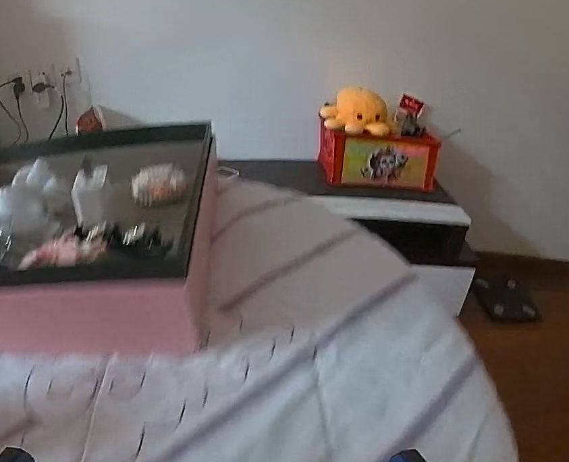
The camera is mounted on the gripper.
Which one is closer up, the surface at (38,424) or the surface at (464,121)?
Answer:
surface at (38,424)
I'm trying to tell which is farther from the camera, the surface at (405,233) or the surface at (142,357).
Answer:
surface at (405,233)
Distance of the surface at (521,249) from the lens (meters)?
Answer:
1.6
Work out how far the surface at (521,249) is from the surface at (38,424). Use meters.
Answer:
1.9
